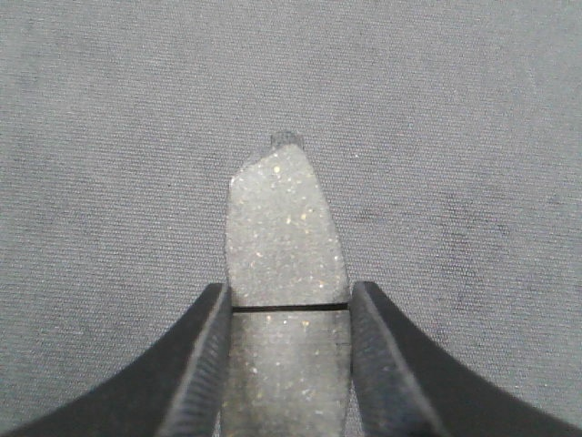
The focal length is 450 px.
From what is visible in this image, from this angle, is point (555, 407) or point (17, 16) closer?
point (555, 407)

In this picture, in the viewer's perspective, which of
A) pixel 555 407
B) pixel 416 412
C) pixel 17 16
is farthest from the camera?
pixel 17 16

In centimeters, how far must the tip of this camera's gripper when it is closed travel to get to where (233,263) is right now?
2.1

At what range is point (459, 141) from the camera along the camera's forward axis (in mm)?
279

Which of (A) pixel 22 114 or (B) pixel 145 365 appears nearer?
(B) pixel 145 365

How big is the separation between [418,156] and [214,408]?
0.707 feet

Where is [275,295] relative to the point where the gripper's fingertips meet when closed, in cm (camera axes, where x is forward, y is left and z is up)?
(0.3, 0.4, 0.5)

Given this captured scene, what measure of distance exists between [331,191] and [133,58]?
0.15 m

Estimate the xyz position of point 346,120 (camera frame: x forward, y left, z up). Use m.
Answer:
(0.279, -0.035, 0.051)

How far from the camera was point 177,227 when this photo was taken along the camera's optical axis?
26.3 centimetres

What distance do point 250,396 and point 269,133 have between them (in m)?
0.18

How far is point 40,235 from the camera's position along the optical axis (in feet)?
0.85

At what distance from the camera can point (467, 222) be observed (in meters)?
0.27

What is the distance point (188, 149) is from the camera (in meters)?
0.27

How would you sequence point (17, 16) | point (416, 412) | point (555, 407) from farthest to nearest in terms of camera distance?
1. point (17, 16)
2. point (555, 407)
3. point (416, 412)

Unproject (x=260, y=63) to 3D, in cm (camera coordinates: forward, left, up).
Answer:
(28.5, 1.9, 8.8)

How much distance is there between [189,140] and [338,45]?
113 mm

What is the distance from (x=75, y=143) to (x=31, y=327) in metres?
0.11

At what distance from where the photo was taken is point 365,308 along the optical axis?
102mm

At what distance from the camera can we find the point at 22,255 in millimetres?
258

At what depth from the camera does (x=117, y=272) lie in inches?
10.13

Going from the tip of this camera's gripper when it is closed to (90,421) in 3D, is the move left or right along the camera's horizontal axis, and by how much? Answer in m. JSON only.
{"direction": "left", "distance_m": 0.027}

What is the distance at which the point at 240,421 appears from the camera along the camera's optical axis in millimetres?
120

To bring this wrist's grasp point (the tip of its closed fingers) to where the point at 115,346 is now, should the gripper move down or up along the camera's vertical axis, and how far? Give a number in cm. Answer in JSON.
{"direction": "down", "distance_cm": 4.9}

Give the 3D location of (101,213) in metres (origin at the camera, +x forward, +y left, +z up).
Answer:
(0.263, 0.110, -0.006)

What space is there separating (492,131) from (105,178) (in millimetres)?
236
